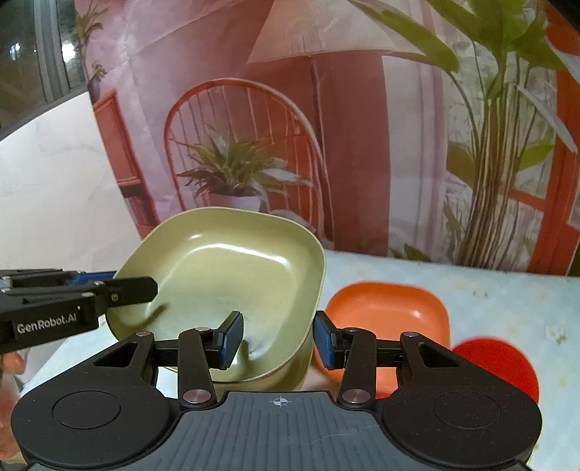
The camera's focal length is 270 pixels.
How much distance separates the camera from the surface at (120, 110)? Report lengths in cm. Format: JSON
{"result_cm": 58.0}
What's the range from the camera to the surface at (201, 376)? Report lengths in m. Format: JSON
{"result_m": 0.065}
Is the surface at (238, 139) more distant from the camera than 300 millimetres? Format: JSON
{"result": true}
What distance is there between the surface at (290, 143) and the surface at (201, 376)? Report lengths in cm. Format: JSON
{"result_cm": 44.5}
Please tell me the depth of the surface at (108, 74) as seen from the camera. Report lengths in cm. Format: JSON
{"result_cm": 51.9}
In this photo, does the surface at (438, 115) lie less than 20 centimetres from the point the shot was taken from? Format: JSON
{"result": false}
